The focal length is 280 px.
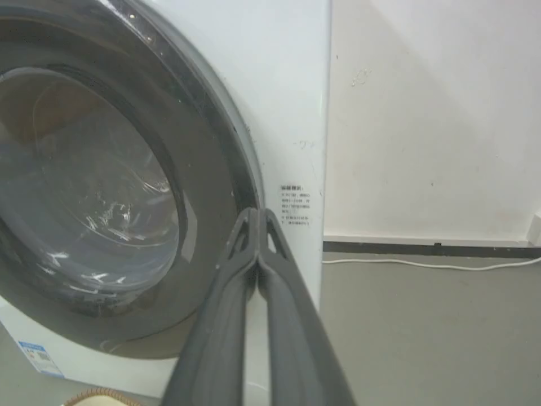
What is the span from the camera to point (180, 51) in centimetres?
20.3

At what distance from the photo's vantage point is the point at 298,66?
0.232 m

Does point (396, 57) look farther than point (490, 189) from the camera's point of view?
No

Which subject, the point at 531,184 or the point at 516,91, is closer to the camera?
the point at 516,91

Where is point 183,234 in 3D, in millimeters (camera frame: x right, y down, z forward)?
(-92, 33, 285)

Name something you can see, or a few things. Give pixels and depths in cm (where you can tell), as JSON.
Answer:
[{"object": "white cable", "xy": [427, 265]}, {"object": "black skirting strip", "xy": [456, 248], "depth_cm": 89.4}]

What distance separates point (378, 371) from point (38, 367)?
750mm

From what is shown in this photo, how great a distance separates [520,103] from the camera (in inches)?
27.69

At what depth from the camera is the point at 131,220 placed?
1.232ft

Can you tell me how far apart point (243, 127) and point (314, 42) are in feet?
0.296

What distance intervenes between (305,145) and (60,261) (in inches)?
16.48

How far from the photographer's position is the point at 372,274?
0.876m

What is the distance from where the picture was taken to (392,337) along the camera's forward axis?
67.8 cm

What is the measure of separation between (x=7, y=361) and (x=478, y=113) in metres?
1.364

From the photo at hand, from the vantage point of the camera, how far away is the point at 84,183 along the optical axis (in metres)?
0.363

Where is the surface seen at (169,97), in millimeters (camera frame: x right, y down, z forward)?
(-84, -88, 221)

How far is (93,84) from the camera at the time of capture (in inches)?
9.68

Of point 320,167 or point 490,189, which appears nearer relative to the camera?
point 320,167
